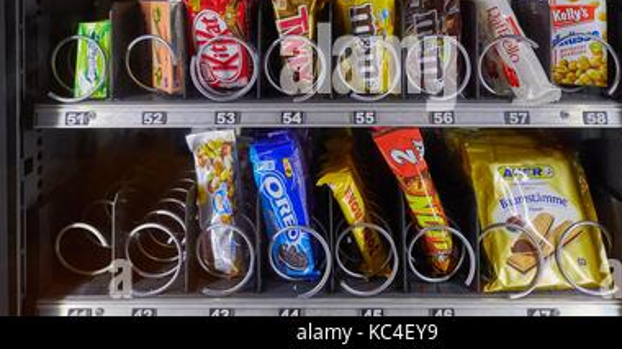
the plastic snack bag at (218, 195) depth value: 1.027 m
the oreo package at (285, 202) distance from lens: 1.021 m
distance from camera to the white snack bag at (506, 25): 1.012 m
the red candy wrapper at (220, 25) z-depth: 1.020 m
